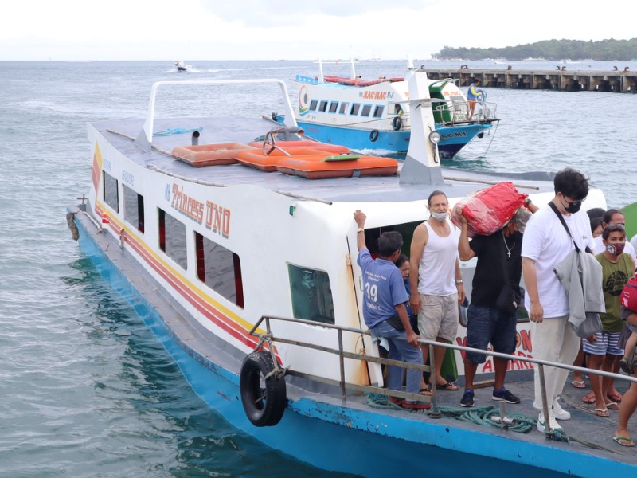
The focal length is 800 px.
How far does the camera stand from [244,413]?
7.78 meters

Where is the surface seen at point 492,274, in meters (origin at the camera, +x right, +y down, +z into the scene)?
(1.30, 0.27, 5.96)

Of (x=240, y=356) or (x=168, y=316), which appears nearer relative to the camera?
(x=240, y=356)

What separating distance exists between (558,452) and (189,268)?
5.15 meters

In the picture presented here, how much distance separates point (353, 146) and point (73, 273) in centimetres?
2078

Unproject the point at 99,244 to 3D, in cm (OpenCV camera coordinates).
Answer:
(-365, 9, 1326)

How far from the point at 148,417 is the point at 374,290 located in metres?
4.41

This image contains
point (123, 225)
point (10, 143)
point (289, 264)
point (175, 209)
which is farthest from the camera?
point (10, 143)

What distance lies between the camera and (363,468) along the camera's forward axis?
6729mm

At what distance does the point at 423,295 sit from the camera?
616 cm

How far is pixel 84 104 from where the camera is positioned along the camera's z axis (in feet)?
224

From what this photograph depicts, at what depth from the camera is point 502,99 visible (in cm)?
7155

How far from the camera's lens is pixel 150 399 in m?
9.80

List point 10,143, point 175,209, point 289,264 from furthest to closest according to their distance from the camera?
point 10,143 > point 175,209 > point 289,264

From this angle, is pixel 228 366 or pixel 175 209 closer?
pixel 228 366

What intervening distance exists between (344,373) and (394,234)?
1.25 metres

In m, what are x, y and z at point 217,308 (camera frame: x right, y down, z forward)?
(-1.08, 0.75, 8.56)

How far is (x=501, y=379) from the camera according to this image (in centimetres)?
621

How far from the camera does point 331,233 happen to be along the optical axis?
21.4ft

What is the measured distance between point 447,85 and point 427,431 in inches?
1164

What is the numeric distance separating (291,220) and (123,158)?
19.0 ft

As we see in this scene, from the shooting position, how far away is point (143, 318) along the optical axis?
35.0 ft

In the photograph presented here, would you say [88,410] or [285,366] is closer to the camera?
[285,366]
